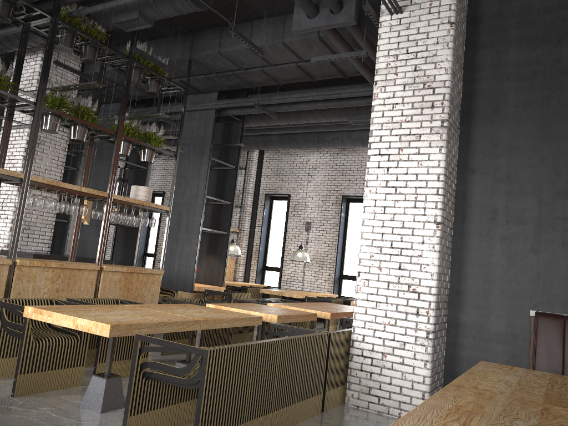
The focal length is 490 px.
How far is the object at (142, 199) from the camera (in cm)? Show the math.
Opposite edges: (131, 198), (151, 200)
Actual size ≈ 31.4 cm
Size in the image = √((151 - 131)² + (200 - 198)²) = 20 px
Depth = focal length × actual size / size in the image = 490 × 31.4 / 20 = 769.3 cm
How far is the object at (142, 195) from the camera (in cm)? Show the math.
Opposite edges: (129, 195), (151, 195)
Actual size ≈ 34.9 cm
Size in the image = 151 - 129 = 22 px
Depth = focal length × actual size / size in the image = 490 × 34.9 / 22 = 777.3 cm
